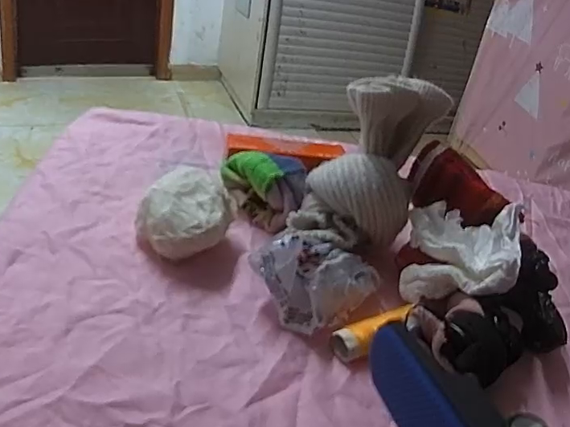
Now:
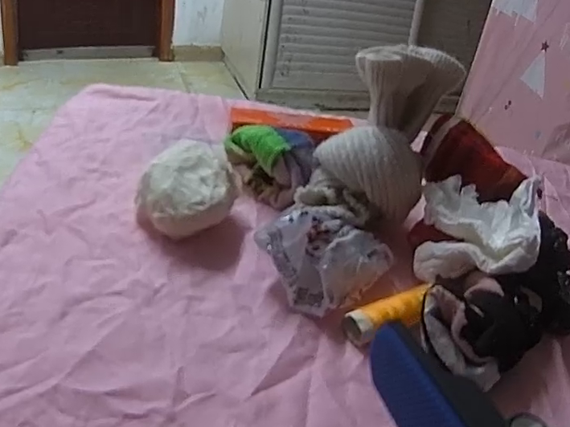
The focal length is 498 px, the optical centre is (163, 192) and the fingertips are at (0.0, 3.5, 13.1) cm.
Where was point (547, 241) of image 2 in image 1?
[527, 263]
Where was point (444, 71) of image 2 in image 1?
[431, 101]
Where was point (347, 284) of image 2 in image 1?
[335, 304]
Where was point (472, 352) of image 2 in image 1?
[453, 369]
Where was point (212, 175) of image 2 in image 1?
[209, 200]
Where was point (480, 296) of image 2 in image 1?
[461, 316]
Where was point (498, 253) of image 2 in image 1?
[479, 275]
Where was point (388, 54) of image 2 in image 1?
[378, 85]
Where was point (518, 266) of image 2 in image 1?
[498, 288]
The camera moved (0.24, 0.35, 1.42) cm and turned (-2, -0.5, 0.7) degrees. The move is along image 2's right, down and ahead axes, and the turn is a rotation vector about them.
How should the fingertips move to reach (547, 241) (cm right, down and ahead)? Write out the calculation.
Match in image 1: (527, 263)
Lens distortion: too large to triangulate
Estimated depth ≈ 21.0 cm
Right of the camera ≈ 20.9 cm
Down from the camera ≈ 2.7 cm
Offset = (right, down, depth) − fingertips = (20.9, 2.7, 21.0) − (0.0, 3.5, 13.1) = (20.9, -0.8, 7.9) cm
Would closing now pinch that exact spot? no
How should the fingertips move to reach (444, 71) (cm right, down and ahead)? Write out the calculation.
Match in image 1: (431, 101)
Lens distortion: too large to triangulate
Estimated depth ≈ 24.5 cm
Right of the camera ≈ 16.0 cm
Down from the camera ≈ -7.0 cm
Offset = (right, down, depth) − fingertips = (16.0, -7.0, 24.5) − (0.0, 3.5, 13.1) = (16.0, -10.5, 11.4) cm
Would closing now pinch that exact spot? no
